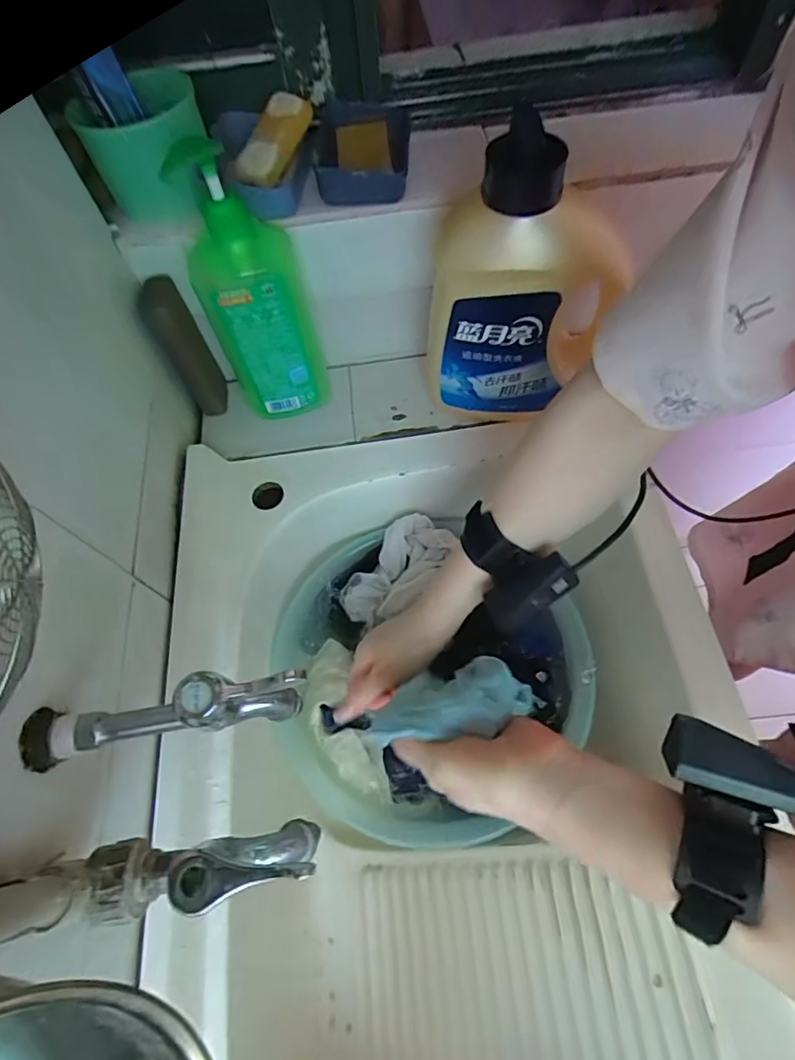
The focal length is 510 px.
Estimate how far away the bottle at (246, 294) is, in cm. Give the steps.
Edge pixels: (206, 137), (282, 418)
Real span ≈ 27.8 cm
Apparent span = √((282 − 206)² + (418 − 137)²) = 291 px
Depth = focal length × real span ÷ apparent span = 510 × 27.8 ÷ 291 = 48.7 cm
